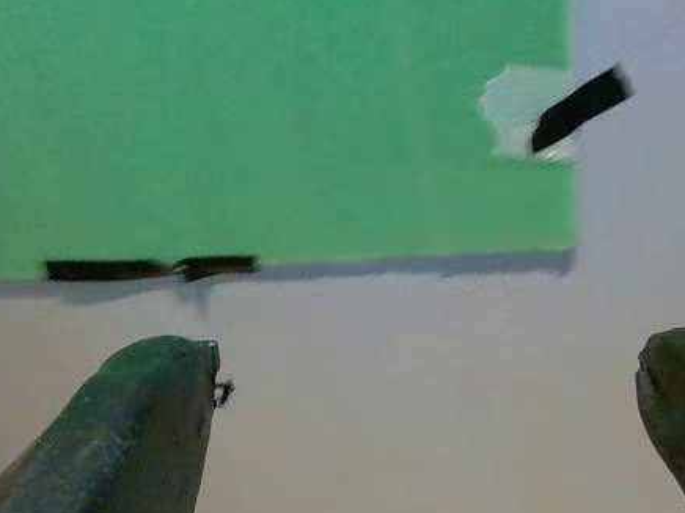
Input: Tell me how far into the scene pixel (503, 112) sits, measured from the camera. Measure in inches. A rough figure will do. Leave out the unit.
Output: 12
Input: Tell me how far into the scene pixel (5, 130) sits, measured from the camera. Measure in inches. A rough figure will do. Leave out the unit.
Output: 16
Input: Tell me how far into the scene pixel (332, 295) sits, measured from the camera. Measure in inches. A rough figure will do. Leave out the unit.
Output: 16
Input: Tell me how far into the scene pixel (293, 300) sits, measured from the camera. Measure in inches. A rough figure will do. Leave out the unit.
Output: 16
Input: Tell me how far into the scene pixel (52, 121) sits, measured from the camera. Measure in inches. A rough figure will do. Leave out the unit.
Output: 15
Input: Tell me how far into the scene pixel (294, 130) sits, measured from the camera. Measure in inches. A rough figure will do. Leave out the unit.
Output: 14
